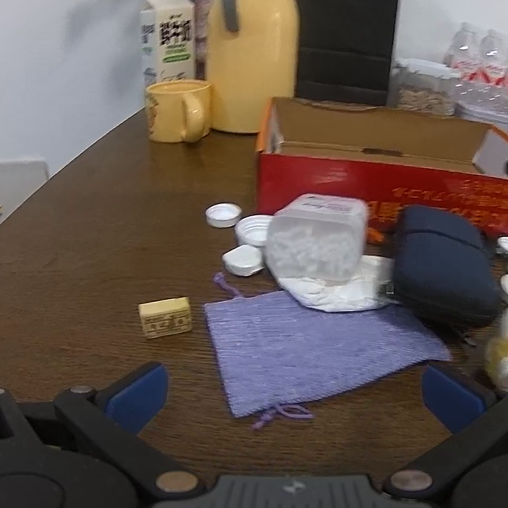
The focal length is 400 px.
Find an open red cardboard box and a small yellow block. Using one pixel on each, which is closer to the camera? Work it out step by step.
Open red cardboard box: at (411, 192), depth ~ 34.3 cm
Small yellow block: at (166, 318), depth ~ 24.0 cm
Comparison: 24.0 < 34.3
Closer: small yellow block
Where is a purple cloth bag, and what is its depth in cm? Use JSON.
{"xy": [309, 343], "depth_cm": 24.3}
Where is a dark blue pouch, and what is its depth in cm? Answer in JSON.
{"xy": [443, 273], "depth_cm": 23.3}
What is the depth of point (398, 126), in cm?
53.1
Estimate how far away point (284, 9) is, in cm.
49.8
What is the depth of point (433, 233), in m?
0.275
